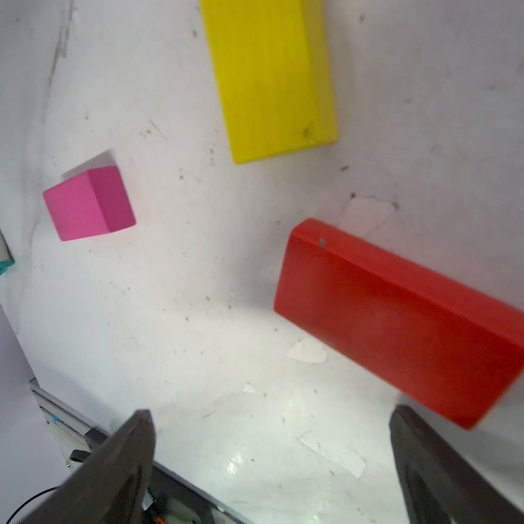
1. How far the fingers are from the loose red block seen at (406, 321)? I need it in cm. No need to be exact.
I'd put it at 5 centimetres.
